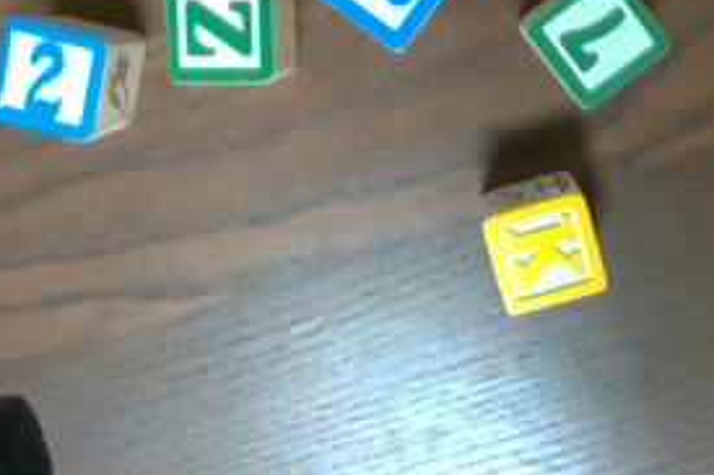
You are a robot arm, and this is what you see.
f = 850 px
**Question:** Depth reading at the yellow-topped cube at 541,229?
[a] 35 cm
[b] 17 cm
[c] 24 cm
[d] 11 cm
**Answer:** [c] 24 cm

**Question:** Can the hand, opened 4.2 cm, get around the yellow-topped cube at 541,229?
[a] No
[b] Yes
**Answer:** [b] Yes

